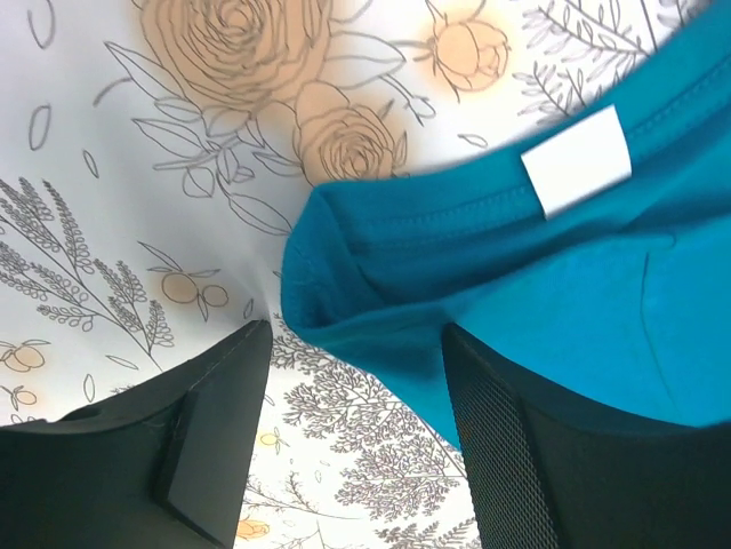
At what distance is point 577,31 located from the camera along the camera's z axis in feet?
0.36

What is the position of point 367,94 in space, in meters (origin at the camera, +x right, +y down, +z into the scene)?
(0.003, -0.047, 0.114)

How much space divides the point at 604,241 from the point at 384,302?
0.07 metres

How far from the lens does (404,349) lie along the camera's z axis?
14.7 centimetres

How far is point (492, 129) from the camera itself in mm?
122

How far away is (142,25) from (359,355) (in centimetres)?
10.6

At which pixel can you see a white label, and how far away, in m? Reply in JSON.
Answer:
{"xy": [578, 160], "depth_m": 0.123}

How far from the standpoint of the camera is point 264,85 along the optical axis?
0.11 meters

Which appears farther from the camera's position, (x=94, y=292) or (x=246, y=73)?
(x=94, y=292)

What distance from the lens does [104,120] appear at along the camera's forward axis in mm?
112

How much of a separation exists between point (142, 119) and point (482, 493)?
4.80 inches

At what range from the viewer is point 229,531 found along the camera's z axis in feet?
0.35

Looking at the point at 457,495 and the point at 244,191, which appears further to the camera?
the point at 457,495

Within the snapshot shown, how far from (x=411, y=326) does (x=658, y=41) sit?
0.10m

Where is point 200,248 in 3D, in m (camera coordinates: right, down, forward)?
(-0.047, -0.009, 0.133)

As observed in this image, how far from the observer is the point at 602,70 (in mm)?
116

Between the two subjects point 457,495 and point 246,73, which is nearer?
point 246,73

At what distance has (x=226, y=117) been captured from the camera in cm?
11.4
